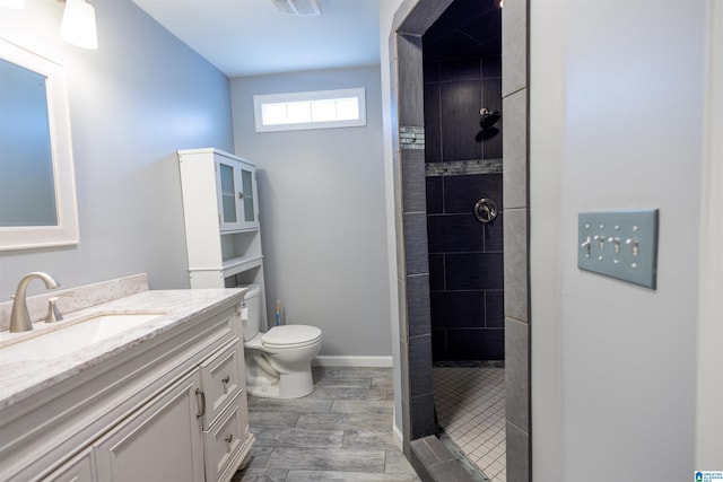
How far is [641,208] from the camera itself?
505 mm

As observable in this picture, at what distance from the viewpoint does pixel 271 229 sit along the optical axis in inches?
111

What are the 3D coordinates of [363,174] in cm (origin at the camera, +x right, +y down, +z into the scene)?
(1, -55, 272)

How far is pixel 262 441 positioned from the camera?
192cm

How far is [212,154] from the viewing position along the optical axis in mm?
2098

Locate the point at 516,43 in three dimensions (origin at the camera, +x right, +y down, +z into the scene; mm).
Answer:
(365, -464, 776)

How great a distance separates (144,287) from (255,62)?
5.94 feet

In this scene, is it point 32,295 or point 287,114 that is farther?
point 287,114

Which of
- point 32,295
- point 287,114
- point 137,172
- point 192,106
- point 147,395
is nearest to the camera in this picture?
point 147,395

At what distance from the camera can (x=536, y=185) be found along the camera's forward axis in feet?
2.49

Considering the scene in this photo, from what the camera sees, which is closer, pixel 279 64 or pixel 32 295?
pixel 32 295

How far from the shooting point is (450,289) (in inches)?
103

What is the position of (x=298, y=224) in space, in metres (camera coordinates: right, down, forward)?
(-0.53, -0.14, 2.81)

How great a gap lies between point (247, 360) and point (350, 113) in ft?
6.90

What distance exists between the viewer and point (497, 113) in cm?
242

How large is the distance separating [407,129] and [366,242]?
1.33 metres

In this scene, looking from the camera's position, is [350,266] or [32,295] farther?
[350,266]

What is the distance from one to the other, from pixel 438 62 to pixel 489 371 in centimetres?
239

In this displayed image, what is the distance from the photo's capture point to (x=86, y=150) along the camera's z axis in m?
1.49

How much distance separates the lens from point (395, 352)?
5.93 feet

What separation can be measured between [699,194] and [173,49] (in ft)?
8.62

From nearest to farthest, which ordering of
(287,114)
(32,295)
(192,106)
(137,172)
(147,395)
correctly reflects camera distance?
1. (147,395)
2. (32,295)
3. (137,172)
4. (192,106)
5. (287,114)

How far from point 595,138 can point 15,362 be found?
1.41m
